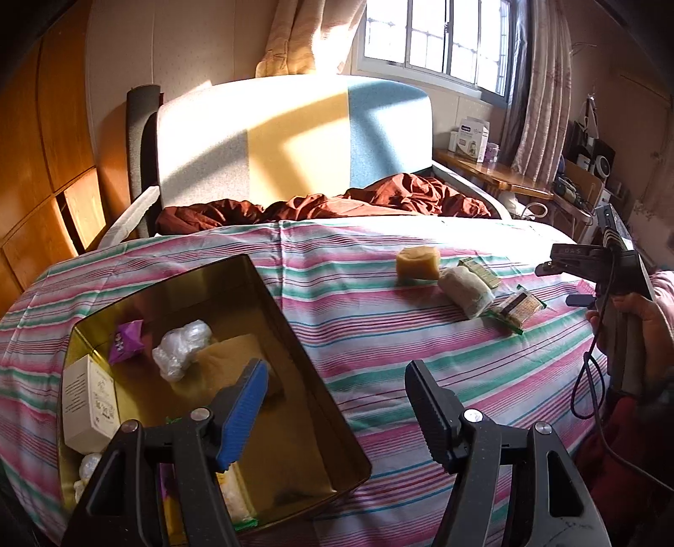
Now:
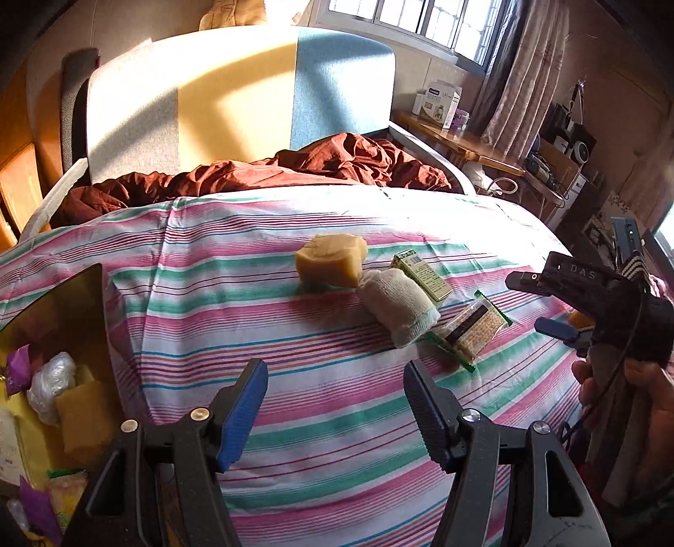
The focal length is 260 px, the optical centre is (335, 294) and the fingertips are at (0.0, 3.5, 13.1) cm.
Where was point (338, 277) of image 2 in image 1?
[425, 273]
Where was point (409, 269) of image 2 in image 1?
[470, 268]
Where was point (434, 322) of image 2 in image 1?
[491, 301]
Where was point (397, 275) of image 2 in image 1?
[464, 269]
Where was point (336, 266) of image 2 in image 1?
[424, 264]
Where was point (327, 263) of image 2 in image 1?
[418, 262]
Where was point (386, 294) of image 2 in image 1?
[460, 281]
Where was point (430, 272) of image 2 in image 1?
[484, 271]
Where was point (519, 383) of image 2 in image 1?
[557, 348]
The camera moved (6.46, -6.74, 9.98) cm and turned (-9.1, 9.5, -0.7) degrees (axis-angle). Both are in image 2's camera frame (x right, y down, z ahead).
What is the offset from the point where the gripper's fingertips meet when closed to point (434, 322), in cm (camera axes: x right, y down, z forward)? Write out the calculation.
Match in image 1: (491, 301)
Lens distortion: significant, but it mostly cancels in the depth
With the camera's turn undone = (491, 301) rotated by (9.1, -9.5, 0.7) degrees = (438, 262)
Disparity in y = 262 - 322 = -60 px
Pixels from centre = 262 - 294 = -32 px
Depth = (focal length * move down - pixels from centre * move ahead) / disparity = (260 * (-6.74) - (-32) * 9.98) / (-60) = (-1752.4 - (-319.36)) / (-60) = -1433.04 / (-60) = 23.9 cm
Right of the camera ≈ 9.6 cm
Down from the camera ≈ 2.7 cm
From the fingertips = (right, down, depth) - fingertips = (9.6, 2.7, 23.9) - (0.0, 3.5, 13.1) = (9.6, -0.8, 10.8) cm
Is that point where the fingertips would close? no
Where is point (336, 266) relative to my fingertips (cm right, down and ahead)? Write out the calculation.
Match in image 1: (424, 264)
Lens distortion: too large to triangulate
Estimated depth ≈ 23.5 cm
Right of the camera = (x - centre x) * depth / focal length = (336 - 335) * 23.5 / 260 = 0.1 cm
Down from the camera = (y - centre y) * depth / focal length = (266 - 294) * 23.5 / 260 = -2.5 cm
From the fingertips = (right, down, depth) - fingertips = (0.1, -2.5, 23.5) - (0.0, 3.5, 13.1) = (0.1, -6.0, 10.4) cm
Is that point where the fingertips would close? no
